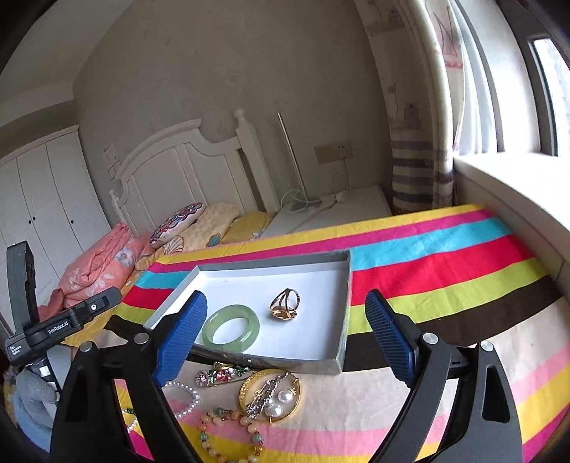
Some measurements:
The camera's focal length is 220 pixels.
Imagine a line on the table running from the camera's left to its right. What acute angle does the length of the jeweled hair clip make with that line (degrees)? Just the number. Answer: 16
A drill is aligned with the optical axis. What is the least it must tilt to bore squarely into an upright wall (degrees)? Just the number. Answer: 24
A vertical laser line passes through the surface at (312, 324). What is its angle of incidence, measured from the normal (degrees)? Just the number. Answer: 0
